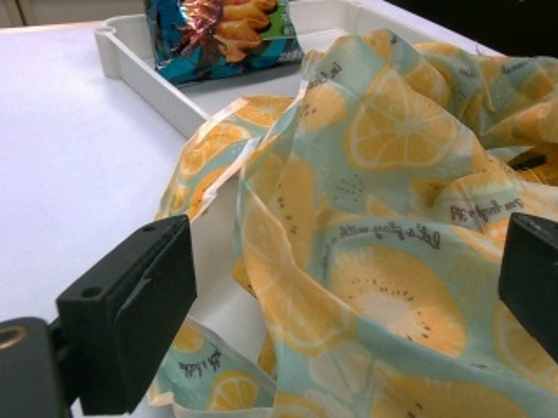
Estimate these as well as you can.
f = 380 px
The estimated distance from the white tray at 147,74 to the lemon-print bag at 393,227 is 8.9 in.
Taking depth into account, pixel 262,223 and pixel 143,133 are 7.7 in apart.
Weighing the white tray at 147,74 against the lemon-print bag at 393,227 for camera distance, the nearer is the lemon-print bag.
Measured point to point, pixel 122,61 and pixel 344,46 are 9.6 in apart.
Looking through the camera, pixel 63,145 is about 10.3 in away.
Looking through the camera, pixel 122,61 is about 12.0 in away.
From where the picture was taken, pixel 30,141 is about 10.2 in away.
